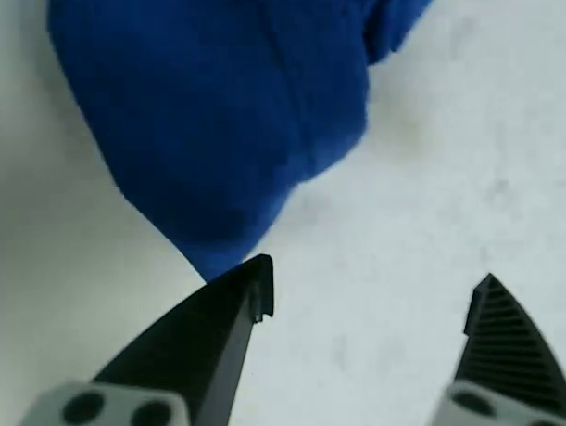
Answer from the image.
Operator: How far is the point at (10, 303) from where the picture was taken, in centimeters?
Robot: 16.9
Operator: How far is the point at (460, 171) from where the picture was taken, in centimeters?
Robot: 16.7
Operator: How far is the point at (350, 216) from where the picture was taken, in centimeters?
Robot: 17.0
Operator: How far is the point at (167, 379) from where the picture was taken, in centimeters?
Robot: 8.2
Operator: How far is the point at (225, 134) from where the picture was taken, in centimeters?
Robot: 14.3
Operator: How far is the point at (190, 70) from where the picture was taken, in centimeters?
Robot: 13.7
